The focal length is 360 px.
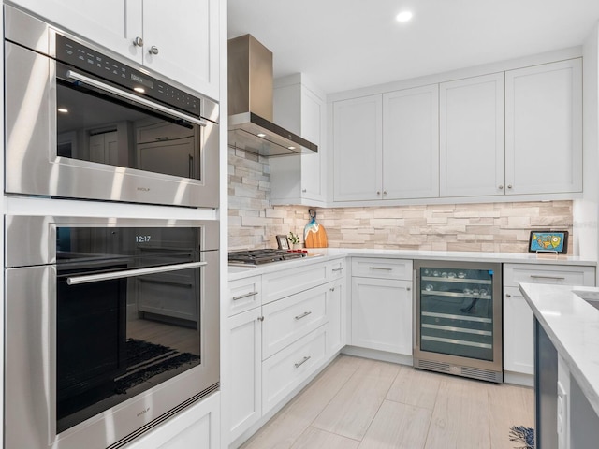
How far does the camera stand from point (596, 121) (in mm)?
2322

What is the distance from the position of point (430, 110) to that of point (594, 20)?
116 cm

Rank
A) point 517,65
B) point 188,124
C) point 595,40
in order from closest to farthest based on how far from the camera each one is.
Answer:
point 188,124 < point 595,40 < point 517,65

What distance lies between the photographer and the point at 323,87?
132 inches

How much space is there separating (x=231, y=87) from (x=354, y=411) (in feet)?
7.34

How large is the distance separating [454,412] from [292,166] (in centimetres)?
216

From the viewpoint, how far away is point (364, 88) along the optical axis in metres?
3.35

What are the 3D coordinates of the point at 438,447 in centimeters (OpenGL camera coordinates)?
(72, -115, -185)

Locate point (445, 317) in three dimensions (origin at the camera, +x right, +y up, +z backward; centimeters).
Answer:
(113, -72, -277)

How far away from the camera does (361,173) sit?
338cm

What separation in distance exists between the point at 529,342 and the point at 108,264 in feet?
8.88

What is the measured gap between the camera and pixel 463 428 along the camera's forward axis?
202 cm

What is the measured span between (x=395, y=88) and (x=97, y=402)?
3144mm

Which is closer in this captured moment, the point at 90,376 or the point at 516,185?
the point at 90,376

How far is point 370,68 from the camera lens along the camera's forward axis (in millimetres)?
2975

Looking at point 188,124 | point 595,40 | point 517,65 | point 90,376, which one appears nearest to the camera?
point 90,376

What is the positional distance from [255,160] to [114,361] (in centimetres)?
213

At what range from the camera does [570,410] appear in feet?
2.52

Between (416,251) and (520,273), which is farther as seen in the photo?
(416,251)

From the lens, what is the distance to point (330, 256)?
8.99 feet

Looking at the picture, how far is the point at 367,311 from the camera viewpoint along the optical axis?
3.01 metres

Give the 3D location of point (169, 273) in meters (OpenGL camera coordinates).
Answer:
(-0.46, -0.18, -1.28)

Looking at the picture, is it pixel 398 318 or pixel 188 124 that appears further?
pixel 398 318
